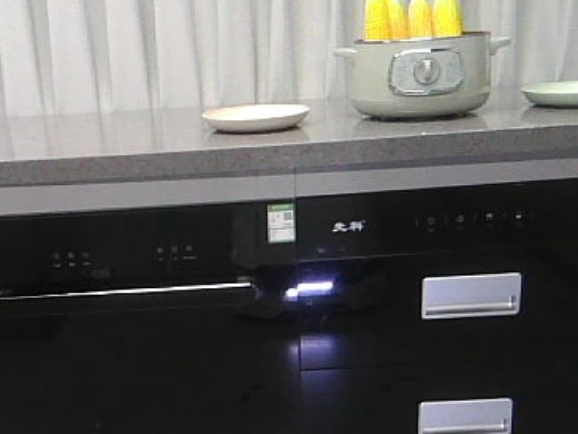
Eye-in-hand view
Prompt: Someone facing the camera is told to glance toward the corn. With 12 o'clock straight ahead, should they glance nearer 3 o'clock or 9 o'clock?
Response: 9 o'clock

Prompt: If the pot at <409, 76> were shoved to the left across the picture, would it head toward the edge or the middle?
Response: The middle

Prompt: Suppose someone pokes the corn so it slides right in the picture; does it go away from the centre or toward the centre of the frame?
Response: Away from the centre

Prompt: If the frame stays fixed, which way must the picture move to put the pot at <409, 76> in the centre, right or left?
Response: Left

